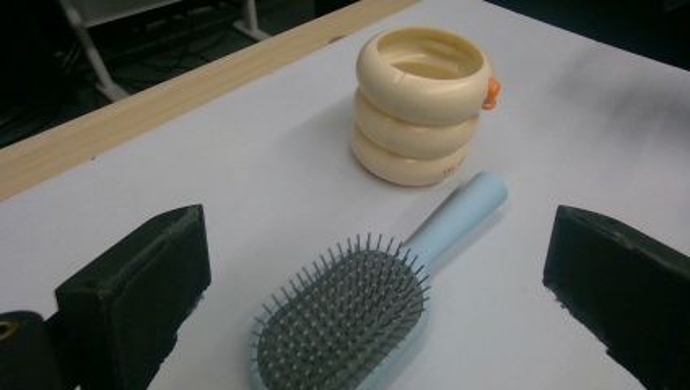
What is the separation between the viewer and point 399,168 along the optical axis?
0.282 m

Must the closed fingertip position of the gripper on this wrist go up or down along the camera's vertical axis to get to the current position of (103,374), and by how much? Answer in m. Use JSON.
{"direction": "down", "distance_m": 0.022}

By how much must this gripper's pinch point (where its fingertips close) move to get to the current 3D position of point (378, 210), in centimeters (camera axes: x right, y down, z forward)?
(1.7, 0.5, 17.2)

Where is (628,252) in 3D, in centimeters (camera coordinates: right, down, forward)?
(5.6, 1.1, 6.9)

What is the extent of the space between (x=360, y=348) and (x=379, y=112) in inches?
6.31

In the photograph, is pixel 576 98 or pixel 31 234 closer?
pixel 31 234

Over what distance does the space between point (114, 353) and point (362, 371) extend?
0.495 feet

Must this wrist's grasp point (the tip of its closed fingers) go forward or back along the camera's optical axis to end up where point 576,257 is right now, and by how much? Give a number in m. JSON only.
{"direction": "back", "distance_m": 0.033}

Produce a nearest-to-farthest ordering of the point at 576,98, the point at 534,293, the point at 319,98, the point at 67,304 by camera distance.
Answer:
the point at 67,304, the point at 534,293, the point at 319,98, the point at 576,98

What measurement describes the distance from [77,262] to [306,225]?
0.159 m

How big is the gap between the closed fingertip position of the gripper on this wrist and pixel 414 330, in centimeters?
13.3

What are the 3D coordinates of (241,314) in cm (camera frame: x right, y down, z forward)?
(-6.6, 7.6, 22.4)

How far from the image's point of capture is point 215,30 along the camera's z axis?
6.129 ft

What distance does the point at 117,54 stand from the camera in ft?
5.385

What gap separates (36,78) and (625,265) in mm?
1559

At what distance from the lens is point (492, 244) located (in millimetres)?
272

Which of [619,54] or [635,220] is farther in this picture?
[619,54]

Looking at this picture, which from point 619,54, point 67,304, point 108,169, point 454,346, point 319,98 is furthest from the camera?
point 619,54

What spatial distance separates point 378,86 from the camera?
0.245 meters

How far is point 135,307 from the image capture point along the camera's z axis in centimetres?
6.1

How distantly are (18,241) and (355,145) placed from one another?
0.257m

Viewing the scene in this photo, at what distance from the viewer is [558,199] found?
1.010 ft

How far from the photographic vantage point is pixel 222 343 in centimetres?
21.2

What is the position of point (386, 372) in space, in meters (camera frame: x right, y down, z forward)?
(0.024, 0.104, 0.206)

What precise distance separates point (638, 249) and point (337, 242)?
20.7 cm

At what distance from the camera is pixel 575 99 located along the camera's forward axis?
415 millimetres

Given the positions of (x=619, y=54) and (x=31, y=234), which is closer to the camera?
(x=31, y=234)
